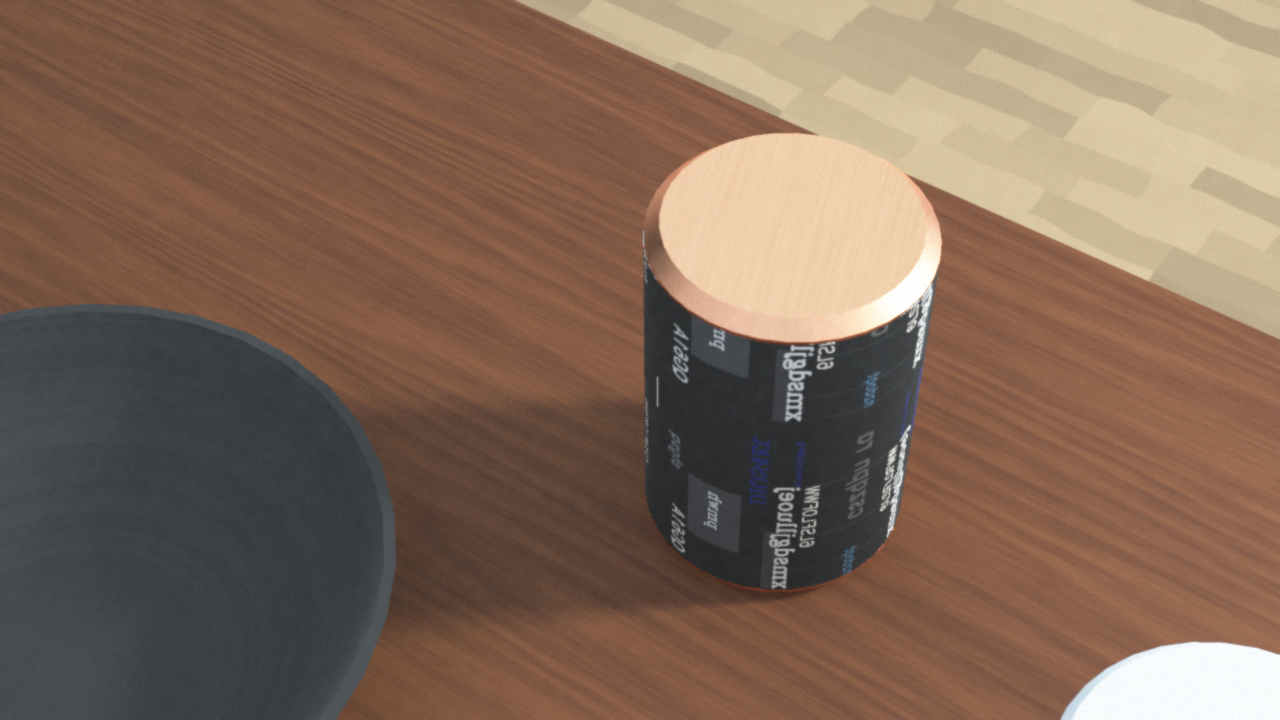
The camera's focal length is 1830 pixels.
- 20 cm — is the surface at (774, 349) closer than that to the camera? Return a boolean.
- false
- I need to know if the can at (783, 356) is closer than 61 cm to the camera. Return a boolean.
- true
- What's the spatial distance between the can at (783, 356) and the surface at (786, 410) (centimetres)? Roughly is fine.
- ~2 cm
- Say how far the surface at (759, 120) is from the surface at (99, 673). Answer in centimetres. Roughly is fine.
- ~30 cm
